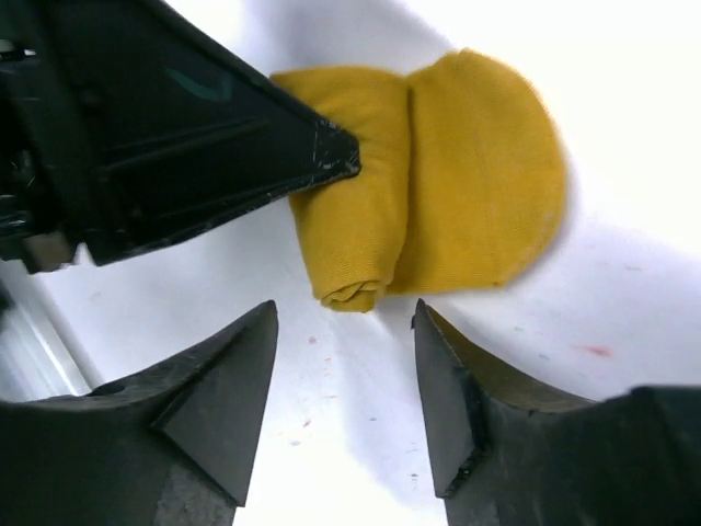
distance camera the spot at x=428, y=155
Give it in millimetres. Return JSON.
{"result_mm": 155}
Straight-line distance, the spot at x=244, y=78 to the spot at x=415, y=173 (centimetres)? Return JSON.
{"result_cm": 6.8}
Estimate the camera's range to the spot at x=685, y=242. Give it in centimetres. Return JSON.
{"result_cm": 13.3}
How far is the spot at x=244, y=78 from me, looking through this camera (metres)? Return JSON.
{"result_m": 0.117}
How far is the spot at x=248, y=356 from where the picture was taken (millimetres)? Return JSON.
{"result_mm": 112}
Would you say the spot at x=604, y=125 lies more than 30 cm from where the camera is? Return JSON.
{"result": false}
